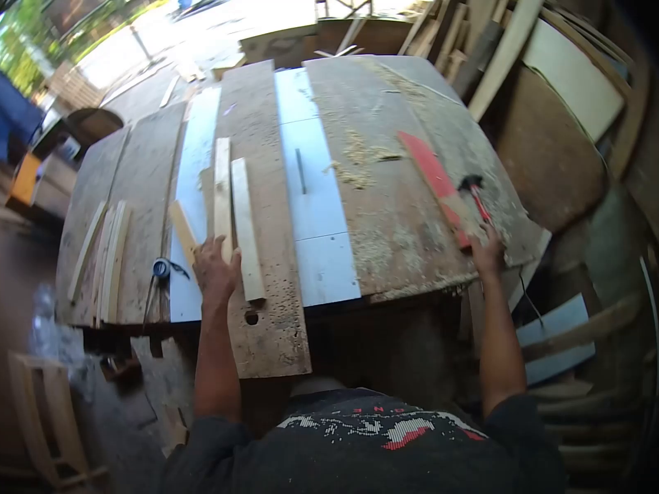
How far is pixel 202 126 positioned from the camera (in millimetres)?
753

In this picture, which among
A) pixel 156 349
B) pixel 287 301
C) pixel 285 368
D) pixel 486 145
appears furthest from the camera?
pixel 156 349

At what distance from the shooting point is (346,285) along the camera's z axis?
574 millimetres

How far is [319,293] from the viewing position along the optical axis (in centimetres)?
57.2

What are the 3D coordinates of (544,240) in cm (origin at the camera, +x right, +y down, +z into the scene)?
(99.2, -3.5, 86.7)

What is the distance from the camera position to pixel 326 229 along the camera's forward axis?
617 mm

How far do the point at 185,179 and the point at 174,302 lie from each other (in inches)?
15.26

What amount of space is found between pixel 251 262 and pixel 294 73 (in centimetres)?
78.7

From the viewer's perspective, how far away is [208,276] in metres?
0.421

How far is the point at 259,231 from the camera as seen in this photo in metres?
0.602

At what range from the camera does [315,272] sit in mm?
587

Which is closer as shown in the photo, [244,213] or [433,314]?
[244,213]

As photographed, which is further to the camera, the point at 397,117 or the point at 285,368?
the point at 397,117

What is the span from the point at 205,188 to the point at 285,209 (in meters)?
0.235

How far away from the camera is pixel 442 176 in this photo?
0.651m

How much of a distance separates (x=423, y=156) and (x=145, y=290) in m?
0.882

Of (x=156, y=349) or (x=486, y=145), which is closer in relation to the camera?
(x=486, y=145)

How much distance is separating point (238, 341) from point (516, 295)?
119.3cm

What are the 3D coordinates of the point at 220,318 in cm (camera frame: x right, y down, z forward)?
(-18.3, 12.3, 39.7)

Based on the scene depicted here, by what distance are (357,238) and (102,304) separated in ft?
2.453

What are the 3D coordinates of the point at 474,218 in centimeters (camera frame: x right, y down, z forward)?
(40.6, -7.9, 62.9)

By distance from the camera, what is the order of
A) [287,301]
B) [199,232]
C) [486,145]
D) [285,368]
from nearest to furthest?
[285,368], [287,301], [199,232], [486,145]

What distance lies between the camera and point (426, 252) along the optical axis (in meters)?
0.595
